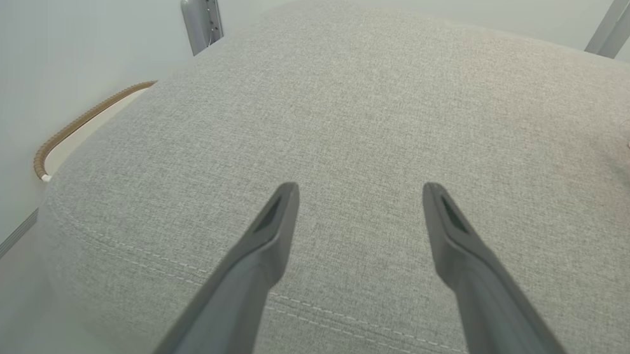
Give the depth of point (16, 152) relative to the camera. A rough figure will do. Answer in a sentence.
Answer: Seen from the camera, point (16, 152) lies at a depth of 0.47 m.
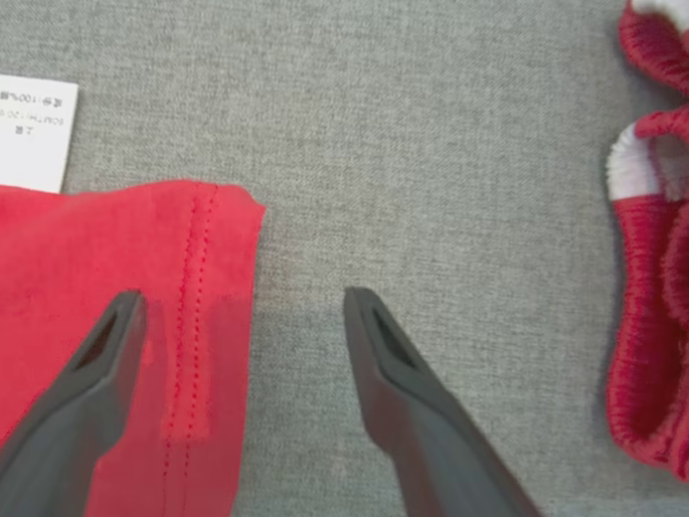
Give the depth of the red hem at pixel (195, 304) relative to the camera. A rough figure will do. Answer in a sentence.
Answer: Seen from the camera, the red hem at pixel (195, 304) lies at a depth of 0.12 m.
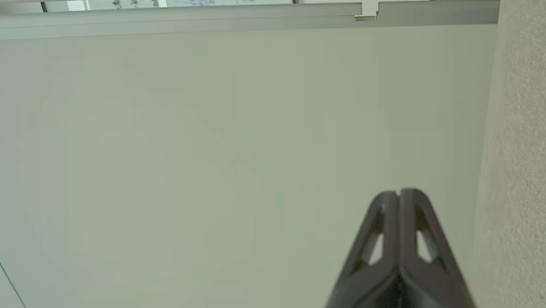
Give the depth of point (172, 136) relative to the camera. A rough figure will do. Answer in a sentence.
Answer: Seen from the camera, point (172, 136) lies at a depth of 0.86 m.
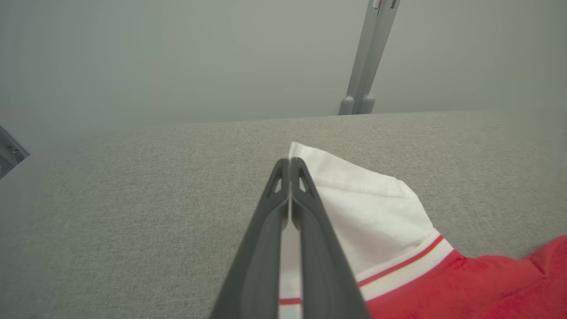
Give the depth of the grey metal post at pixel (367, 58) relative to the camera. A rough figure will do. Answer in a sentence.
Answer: Seen from the camera, the grey metal post at pixel (367, 58) lies at a depth of 0.56 m.
